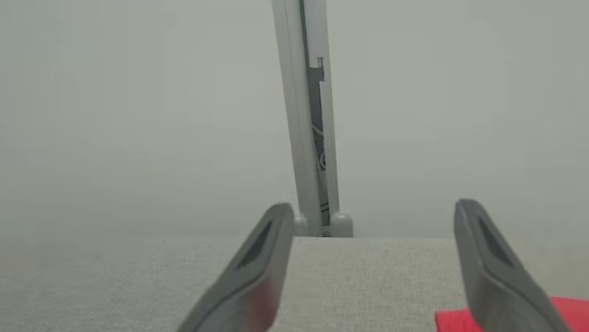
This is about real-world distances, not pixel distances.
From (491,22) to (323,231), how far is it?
428 mm

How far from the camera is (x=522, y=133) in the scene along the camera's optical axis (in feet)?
1.809

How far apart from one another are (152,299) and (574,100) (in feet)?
1.880

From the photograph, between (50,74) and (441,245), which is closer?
(441,245)

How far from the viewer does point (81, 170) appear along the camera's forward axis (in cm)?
76.3

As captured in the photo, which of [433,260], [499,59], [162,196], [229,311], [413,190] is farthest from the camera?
[162,196]

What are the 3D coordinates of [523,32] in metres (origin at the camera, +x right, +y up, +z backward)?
(0.309, 0.183, -0.504)

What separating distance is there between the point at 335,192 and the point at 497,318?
60.4 cm

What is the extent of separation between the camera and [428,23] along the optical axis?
1.755ft

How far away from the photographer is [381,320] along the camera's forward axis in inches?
10.45

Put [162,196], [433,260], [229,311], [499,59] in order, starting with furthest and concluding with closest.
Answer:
1. [162,196]
2. [499,59]
3. [433,260]
4. [229,311]

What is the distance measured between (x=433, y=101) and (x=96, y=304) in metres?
0.474

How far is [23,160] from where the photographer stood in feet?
2.569

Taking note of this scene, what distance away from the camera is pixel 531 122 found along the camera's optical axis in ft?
1.776

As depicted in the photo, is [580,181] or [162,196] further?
[162,196]

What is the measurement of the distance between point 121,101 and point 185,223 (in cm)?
22.9

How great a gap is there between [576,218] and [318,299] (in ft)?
1.691

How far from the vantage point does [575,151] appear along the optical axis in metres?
0.539

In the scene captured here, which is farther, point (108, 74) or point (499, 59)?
point (108, 74)

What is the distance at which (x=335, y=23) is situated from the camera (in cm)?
57.2

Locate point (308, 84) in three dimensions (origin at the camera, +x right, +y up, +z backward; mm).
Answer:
(21, 124, -623)

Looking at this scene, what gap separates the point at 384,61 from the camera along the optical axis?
1.875ft

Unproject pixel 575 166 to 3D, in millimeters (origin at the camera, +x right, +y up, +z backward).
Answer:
(425, 1, -546)
